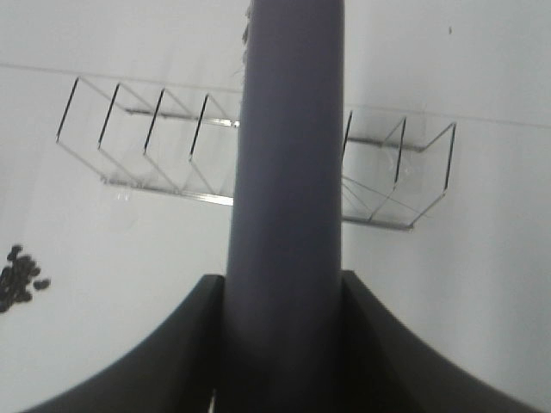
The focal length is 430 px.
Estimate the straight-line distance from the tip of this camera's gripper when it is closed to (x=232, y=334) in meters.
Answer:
0.025

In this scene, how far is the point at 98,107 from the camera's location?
44.7 cm

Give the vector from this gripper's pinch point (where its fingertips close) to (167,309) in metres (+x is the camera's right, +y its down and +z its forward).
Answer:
(-0.100, 0.077, 0.275)

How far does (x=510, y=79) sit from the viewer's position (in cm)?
41.7

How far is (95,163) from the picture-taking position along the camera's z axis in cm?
43.3

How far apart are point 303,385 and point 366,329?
0.020 m

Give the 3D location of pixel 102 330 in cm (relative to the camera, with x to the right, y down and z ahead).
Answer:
(-15.9, 12.7, 39.6)

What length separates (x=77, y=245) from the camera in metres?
0.416

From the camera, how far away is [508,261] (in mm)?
379

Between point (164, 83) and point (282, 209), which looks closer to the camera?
point (282, 209)

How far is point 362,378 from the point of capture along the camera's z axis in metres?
0.088

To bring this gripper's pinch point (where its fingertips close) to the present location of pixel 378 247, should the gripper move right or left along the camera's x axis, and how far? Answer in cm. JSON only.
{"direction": "right", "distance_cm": 9.3}

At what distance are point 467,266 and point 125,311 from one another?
1.017 ft

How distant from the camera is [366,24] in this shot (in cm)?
44.3

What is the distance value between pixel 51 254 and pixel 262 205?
384 millimetres

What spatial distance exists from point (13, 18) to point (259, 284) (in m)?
0.523

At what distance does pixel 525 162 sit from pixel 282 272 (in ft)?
1.245

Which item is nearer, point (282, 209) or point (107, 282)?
point (282, 209)

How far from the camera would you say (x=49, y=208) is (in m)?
0.426

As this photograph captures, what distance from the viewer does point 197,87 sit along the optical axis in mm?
444

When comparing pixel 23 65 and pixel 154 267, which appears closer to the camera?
pixel 154 267

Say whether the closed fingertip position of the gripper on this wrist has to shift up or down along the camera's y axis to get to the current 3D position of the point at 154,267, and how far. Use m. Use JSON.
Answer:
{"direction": "down", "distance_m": 0.040}

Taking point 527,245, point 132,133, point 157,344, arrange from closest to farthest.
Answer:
point 157,344 < point 527,245 < point 132,133

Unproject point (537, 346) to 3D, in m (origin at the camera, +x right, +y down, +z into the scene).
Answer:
(0.218, 0.129, 0.362)

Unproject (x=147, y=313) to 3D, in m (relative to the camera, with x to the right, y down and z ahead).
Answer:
(-0.117, 0.112, 0.396)

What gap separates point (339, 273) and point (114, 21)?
456 millimetres

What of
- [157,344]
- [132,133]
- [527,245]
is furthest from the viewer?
[132,133]
